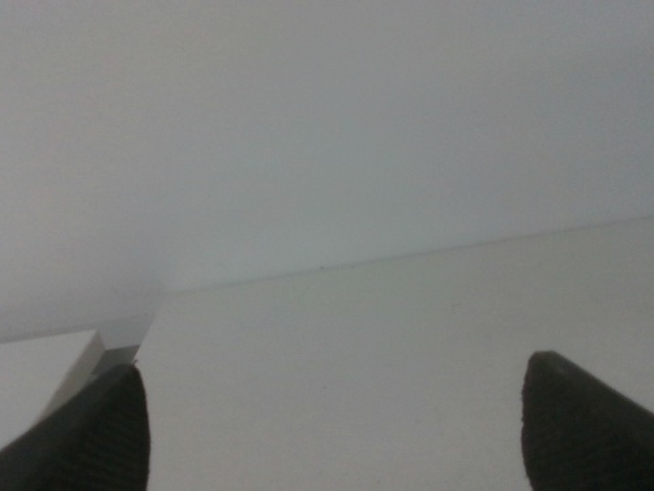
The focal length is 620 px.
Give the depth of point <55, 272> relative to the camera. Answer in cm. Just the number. 66.5
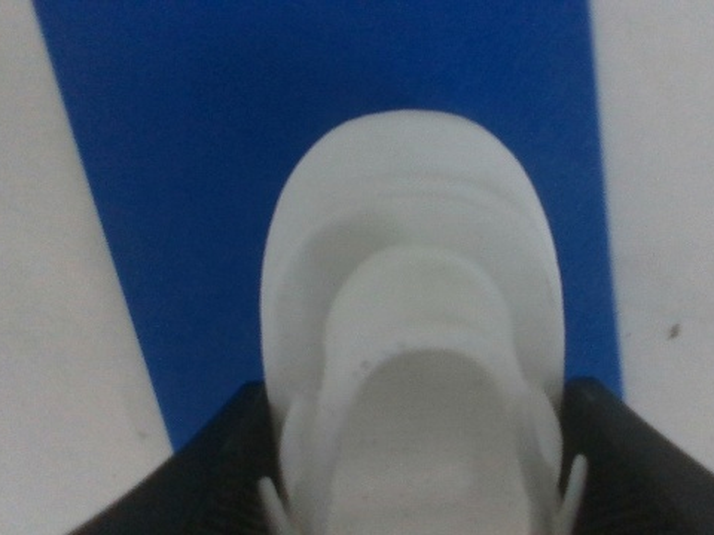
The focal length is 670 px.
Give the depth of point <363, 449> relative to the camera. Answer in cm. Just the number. 12.2
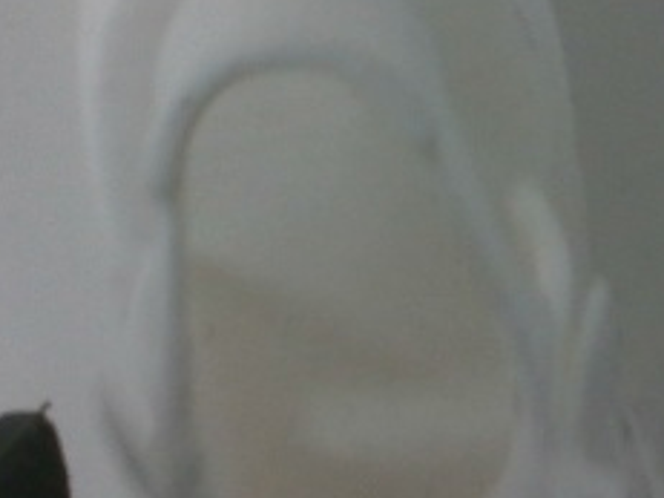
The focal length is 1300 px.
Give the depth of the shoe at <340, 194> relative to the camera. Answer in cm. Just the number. 14.5
